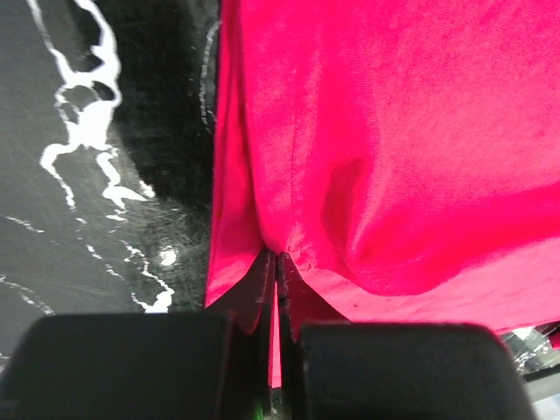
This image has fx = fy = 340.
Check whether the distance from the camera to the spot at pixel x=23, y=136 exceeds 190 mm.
no

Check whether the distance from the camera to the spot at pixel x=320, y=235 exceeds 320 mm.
no

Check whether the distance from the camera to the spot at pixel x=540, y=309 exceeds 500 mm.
no

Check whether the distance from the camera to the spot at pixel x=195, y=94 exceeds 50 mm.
yes

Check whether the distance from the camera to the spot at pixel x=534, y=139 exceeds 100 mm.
yes

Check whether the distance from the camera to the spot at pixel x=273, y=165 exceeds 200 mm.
no

